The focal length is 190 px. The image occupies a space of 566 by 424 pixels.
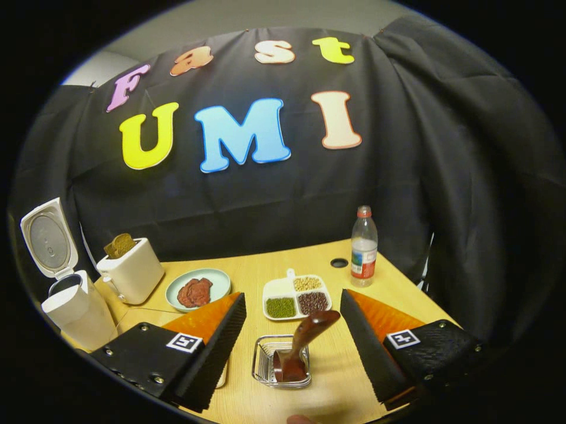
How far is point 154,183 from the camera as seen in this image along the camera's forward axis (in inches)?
26.33

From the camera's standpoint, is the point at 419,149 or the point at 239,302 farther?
the point at 419,149

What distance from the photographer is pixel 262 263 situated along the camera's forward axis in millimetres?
595

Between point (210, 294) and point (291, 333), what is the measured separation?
0.265 meters

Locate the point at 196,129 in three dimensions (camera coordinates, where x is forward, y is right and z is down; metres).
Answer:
(0.634, -0.349, -0.372)

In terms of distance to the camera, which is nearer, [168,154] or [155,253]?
[168,154]

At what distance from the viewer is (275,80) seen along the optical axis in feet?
2.000

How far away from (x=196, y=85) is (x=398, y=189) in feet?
3.273

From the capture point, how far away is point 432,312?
9.51 inches

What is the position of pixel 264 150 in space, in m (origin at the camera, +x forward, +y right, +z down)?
(0.674, -0.071, -0.261)

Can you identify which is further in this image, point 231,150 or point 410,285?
point 231,150

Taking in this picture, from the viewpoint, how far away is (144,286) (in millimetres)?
430

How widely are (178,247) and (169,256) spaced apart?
9.0cm

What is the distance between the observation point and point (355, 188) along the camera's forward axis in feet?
2.362

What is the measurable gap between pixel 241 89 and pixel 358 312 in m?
0.850

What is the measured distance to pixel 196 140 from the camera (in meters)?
0.645

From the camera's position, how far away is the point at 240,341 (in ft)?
0.940
